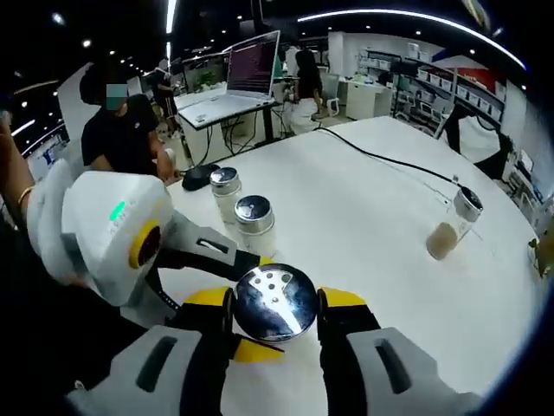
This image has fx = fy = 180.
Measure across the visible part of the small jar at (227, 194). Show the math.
True span ≈ 3.9 cm
Edges: (215, 199), (239, 191)
Span in pixels = √((239 − 215)² + (199 − 191)²) = 25 px
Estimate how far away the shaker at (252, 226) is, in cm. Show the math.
True span ≈ 4.1 cm
Edges: (238, 227), (274, 225)
Span in pixels = √((274 − 238)² + (227 − 225)²) = 36 px
Depth = focal length × true span ÷ span in pixels = 180 × 4.1 ÷ 36 = 20.5 cm
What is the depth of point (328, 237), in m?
0.274
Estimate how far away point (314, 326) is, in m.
0.180
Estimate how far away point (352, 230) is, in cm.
28.1
